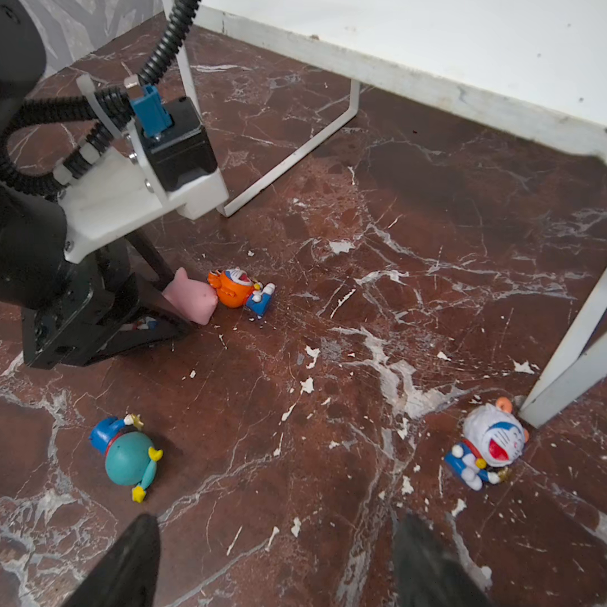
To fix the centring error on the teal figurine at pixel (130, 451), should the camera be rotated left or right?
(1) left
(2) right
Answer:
1
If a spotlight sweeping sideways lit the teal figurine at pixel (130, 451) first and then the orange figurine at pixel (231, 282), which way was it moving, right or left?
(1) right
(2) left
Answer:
1
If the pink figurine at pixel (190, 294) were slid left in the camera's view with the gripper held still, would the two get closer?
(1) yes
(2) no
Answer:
2
